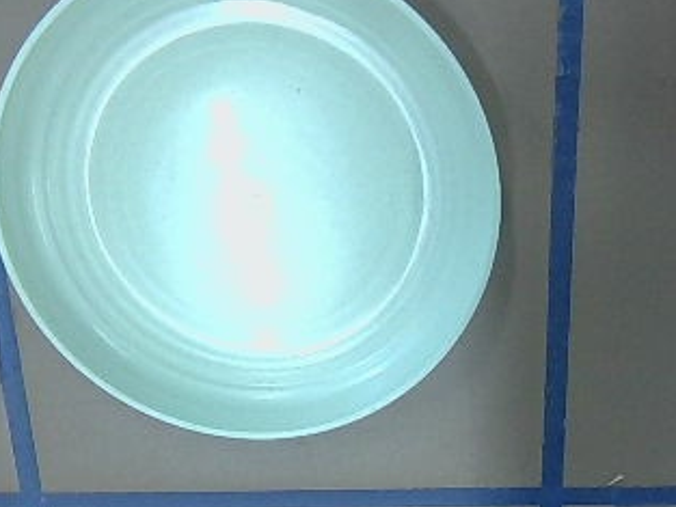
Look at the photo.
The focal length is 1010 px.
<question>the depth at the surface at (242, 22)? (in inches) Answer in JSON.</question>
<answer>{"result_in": 15.7}</answer>
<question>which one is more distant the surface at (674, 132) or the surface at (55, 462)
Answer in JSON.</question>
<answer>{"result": "surface at (55, 462)"}</answer>
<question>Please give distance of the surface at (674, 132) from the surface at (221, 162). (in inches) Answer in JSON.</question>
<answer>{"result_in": 7.2}</answer>
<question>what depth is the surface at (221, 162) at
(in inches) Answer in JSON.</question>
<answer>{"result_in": 16.4}</answer>
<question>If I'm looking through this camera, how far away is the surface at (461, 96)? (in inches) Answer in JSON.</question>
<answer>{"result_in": 15.3}</answer>
